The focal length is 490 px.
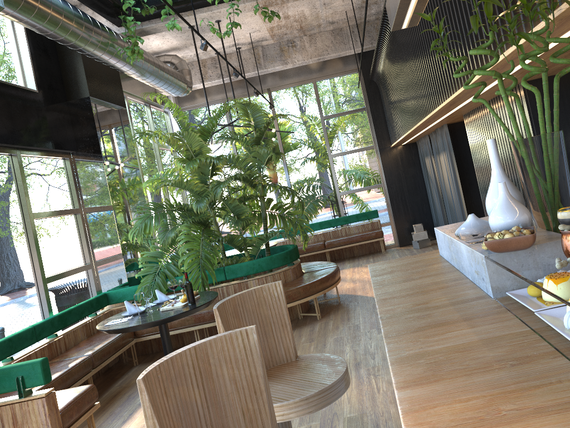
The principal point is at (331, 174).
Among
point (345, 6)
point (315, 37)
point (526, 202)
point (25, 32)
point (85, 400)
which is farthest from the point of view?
point (315, 37)

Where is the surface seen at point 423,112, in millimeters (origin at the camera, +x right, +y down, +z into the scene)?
(1057, -714, 5735)

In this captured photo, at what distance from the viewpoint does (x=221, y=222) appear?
34.2 ft

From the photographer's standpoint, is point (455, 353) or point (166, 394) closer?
point (455, 353)

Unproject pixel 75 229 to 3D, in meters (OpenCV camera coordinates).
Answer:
(-3.14, 0.67, 6.05)

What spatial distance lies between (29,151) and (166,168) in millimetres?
4176

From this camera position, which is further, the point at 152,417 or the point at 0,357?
the point at 0,357

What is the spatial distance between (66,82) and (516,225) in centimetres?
613

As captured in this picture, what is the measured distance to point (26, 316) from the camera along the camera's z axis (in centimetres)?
489

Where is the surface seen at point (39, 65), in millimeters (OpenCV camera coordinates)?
(-3426, -1272, 5777)

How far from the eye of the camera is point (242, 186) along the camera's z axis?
6708 millimetres

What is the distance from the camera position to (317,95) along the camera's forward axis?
1032 cm

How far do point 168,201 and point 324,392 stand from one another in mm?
5125

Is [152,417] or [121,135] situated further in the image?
[121,135]

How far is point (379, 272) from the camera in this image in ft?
8.46

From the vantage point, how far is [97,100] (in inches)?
252

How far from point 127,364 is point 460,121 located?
17.2ft

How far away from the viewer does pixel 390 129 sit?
9683 mm

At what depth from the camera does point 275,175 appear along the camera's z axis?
10.4 metres

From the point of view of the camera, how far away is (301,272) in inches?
258

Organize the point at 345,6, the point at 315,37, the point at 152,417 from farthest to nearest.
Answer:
the point at 315,37
the point at 345,6
the point at 152,417

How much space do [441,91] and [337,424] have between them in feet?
9.47

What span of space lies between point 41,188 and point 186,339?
2.42 meters
